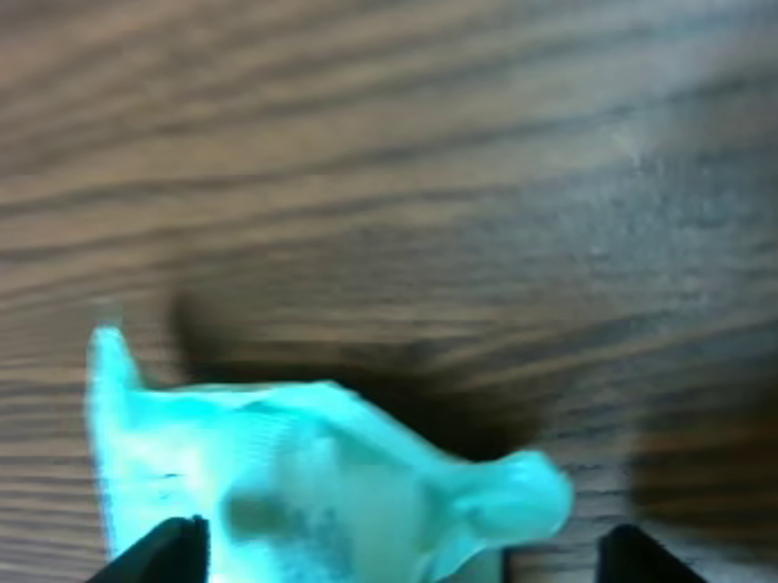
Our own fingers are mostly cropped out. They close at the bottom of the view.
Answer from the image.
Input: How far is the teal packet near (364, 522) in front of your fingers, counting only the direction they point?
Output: 1.3 cm
